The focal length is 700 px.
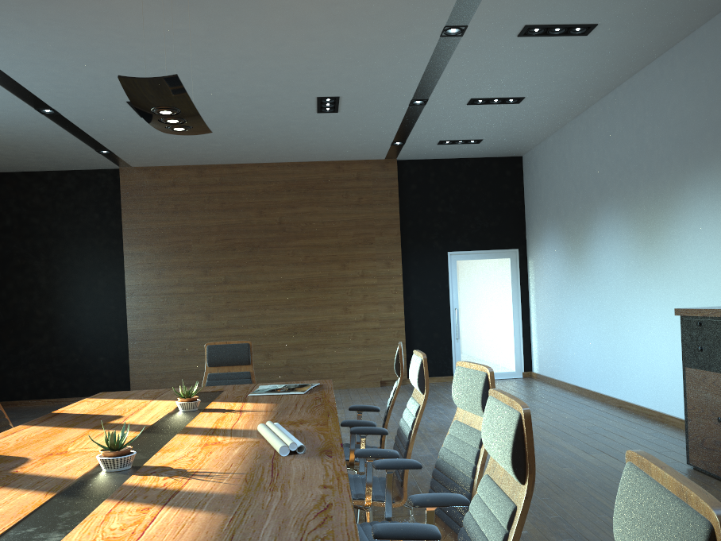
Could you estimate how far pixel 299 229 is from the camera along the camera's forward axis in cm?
1146

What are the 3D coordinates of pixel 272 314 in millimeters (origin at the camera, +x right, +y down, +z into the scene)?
(-1414, 720, 11367)

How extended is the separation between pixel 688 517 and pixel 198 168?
11.1m

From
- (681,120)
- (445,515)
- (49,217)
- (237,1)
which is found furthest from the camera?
(49,217)

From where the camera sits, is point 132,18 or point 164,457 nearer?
point 164,457

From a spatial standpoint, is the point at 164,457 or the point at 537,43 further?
the point at 537,43

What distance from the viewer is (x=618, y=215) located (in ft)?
26.8

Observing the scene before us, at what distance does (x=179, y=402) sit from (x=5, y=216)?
28.1 ft

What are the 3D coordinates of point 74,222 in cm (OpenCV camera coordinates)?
(-455, -76, 1136)

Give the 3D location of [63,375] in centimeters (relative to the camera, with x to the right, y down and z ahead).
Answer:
(-471, 167, 1123)

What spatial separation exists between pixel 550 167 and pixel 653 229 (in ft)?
11.0

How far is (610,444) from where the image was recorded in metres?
6.26

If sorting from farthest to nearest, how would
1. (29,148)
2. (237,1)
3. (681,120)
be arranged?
1. (29,148)
2. (681,120)
3. (237,1)

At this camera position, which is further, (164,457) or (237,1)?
(237,1)

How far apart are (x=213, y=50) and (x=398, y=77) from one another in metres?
1.96

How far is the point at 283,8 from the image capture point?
5.62 m

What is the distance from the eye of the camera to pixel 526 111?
900cm

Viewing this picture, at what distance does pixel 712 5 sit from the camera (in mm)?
5889

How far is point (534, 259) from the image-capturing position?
11355 millimetres

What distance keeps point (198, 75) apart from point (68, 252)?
5.44 meters

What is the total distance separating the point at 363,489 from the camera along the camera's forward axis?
12.0 ft

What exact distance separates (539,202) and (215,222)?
5.15m

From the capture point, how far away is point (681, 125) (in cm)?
670
